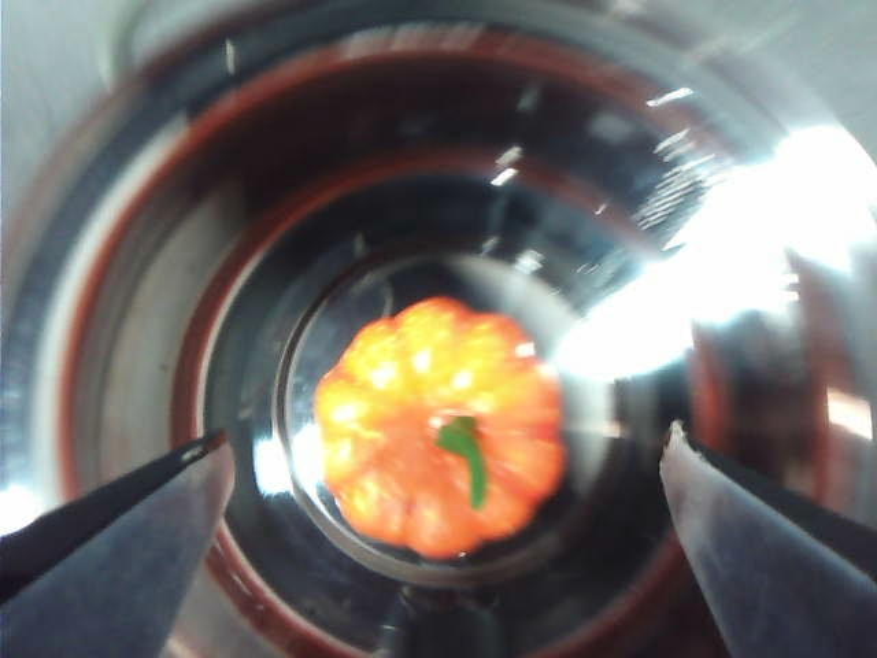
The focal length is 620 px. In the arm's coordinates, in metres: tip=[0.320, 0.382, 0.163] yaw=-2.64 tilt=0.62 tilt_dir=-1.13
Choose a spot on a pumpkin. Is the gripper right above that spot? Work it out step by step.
Pumpkin: pixel (439, 427)
Going straight down, the gripper lands at: (439, 457)
Gap right in the picture ≈ 0.000 m
Gap up in the picture ≈ 0.010 m
Picture right, in the arm's axes = (cos(yaw), sin(yaw)) = (cos(-2.64), sin(-2.64)) = (-0.877, -0.481)
Picture up, in the arm's axes = (-sin(yaw), cos(yaw)) = (0.481, -0.877)
Move = gap right × picture right + gap up × picture up = 0.000 × (-0.877, -0.481) + 0.010 × (0.481, -0.877) = (0.005, -0.009) m
Goal = tip + move = (0.320, 0.382) + (0.005, -0.009) = (0.325, 0.373) m
Distance to move = √(0.005² + (-0.009)²) = 0.010 m
Lined up (within 0.02 m)? 0.010 < 0.02, so yes
